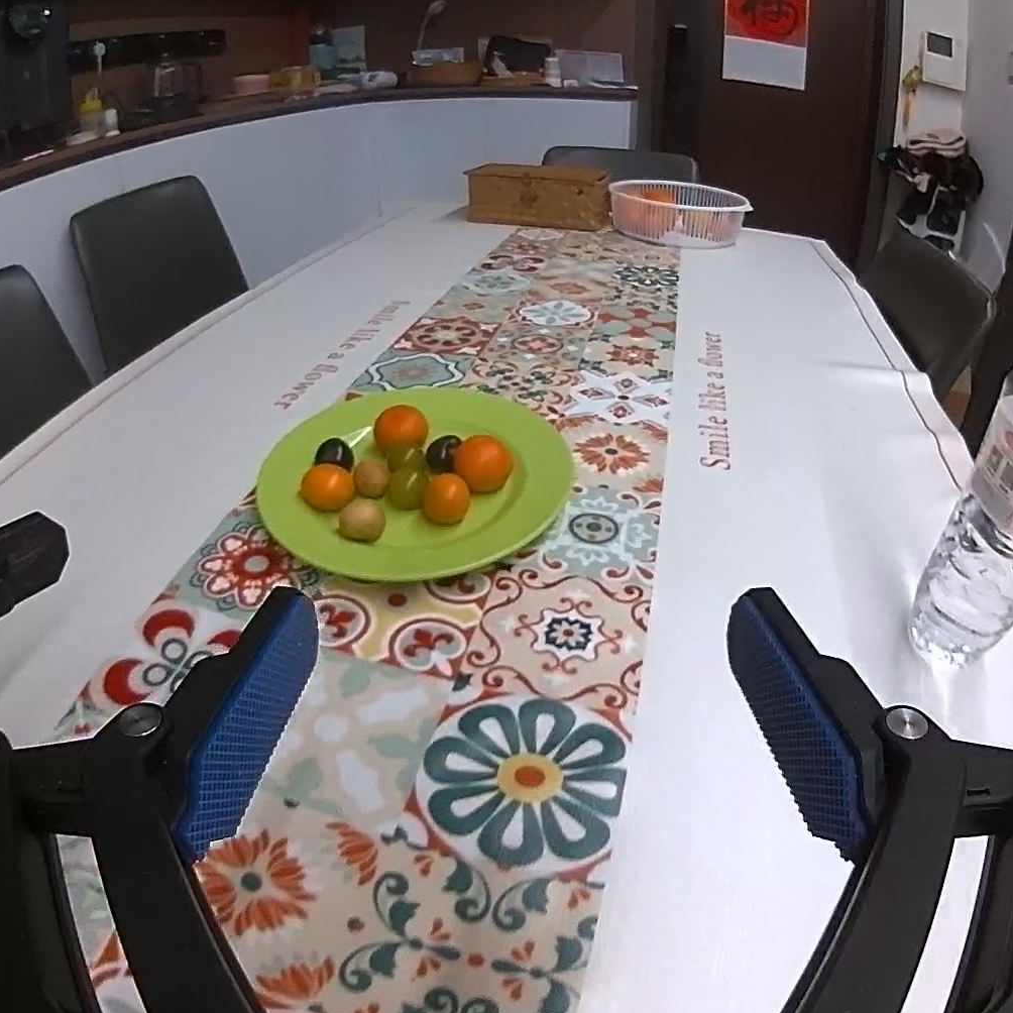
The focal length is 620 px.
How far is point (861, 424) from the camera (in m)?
0.519
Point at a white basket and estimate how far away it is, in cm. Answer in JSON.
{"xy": [701, 214], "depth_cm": 97.6}
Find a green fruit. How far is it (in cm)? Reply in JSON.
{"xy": [370, 473], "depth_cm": 40.7}
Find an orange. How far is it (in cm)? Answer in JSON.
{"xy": [482, 459], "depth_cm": 41.2}
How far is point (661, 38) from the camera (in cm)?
197.7
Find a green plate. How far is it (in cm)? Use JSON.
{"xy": [415, 551], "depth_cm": 36.2}
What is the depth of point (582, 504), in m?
0.423
